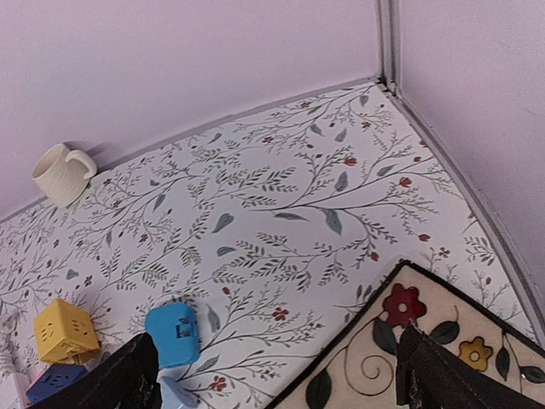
**For the next grasp on the blue cube at (171, 324), shift left or shift right? Use a full sentence.**
In the photo, the blue cube at (171, 324) is found to the left of the gripper.

**Suppose you drive the end effector forward by 9.4 cm. Would you still come up short of the blue cube at (171, 324)?**
Yes

